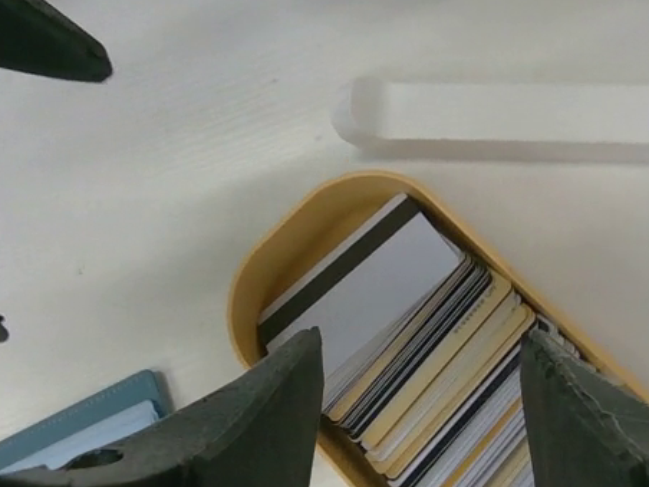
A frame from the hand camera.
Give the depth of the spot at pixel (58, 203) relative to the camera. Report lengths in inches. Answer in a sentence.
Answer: The camera sees the spot at pixel (58, 203) at a depth of 14.0 inches.
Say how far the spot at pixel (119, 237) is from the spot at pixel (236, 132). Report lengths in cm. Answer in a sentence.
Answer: As the crow flies, the spot at pixel (119, 237) to the spot at pixel (236, 132) is 8.0 centimetres.
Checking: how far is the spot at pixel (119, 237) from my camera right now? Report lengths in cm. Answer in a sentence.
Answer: The z-distance from the camera to the spot at pixel (119, 237) is 33.9 centimetres.
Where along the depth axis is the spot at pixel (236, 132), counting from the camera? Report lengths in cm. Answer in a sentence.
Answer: Looking through the camera, the spot at pixel (236, 132) is about 33.6 centimetres away.
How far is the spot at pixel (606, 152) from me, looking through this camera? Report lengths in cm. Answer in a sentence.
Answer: Along the camera's viewing axis, the spot at pixel (606, 152) is 26.4 centimetres out.
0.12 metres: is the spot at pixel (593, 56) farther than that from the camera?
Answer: Yes
